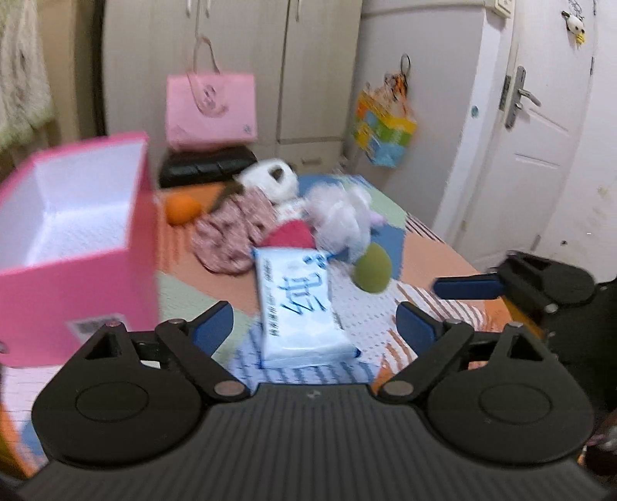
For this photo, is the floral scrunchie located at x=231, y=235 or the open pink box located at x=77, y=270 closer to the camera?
the open pink box

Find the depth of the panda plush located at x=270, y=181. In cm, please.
36.0 centimetres

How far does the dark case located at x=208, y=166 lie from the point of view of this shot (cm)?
89.4 centimetres

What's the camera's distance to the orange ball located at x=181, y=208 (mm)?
349 millimetres

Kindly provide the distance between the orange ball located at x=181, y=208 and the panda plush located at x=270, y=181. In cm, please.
12.2 centimetres

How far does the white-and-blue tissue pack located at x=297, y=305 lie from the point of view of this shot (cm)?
24.3 centimetres

